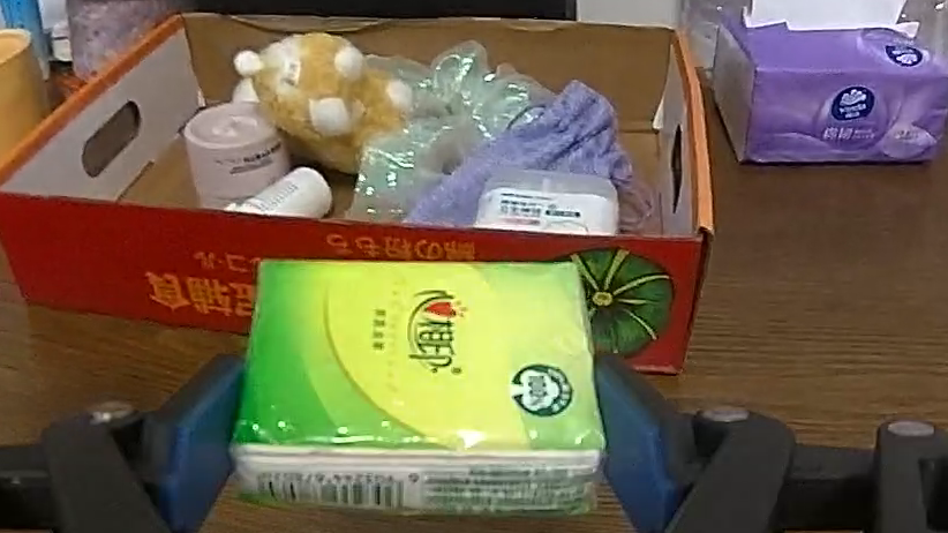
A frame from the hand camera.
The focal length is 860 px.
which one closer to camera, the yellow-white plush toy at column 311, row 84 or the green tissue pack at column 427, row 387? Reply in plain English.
Comparing how far the yellow-white plush toy at column 311, row 84 and the green tissue pack at column 427, row 387 are from the camera, the nearer is the green tissue pack.
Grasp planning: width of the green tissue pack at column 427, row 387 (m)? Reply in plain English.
Side to side, the width of the green tissue pack at column 427, row 387 is about 0.056 metres.
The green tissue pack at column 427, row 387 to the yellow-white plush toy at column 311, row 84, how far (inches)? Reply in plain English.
Going straight from the green tissue pack at column 427, row 387 to the yellow-white plush toy at column 311, row 84 covers 11.9 inches.
